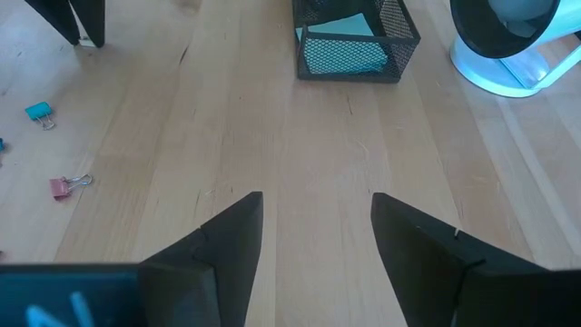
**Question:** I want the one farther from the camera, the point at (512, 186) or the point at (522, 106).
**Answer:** point at (522, 106)

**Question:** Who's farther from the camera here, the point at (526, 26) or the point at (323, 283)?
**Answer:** point at (526, 26)

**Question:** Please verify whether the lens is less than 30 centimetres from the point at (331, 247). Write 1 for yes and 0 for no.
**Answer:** 1

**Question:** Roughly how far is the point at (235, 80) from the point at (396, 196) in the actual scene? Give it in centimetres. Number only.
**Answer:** 18.0

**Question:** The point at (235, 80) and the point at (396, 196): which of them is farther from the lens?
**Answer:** point at (235, 80)

